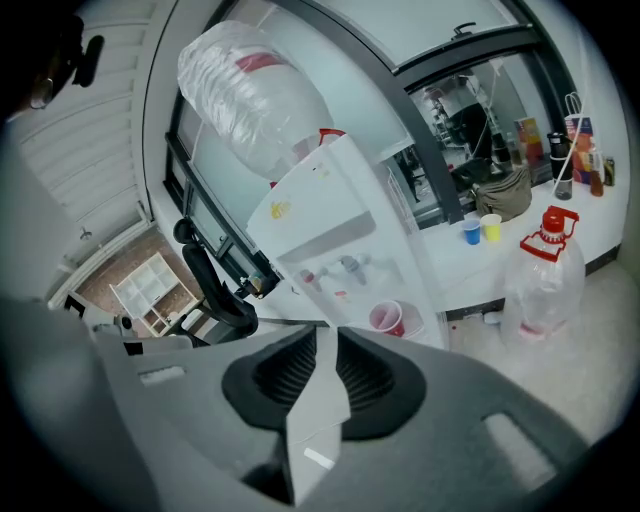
> Depth estimate for the spot at pixel x=226, y=179, please. Give it in cm. Number only.
114.1
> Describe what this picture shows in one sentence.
A fisheye view from above a gripper shows a tilted white water dispenser with a large clear bottle on top, beside a white ledge by a window and another large bottle on the floor.
> Tell me the distance from the viewpoint to the cup @ x=387, y=317. Give it in cm. Number only.
30.3
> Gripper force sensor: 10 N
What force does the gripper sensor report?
10 N
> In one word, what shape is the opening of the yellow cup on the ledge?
Round
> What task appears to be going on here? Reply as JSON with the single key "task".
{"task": "handling a cup at a water dispenser"}
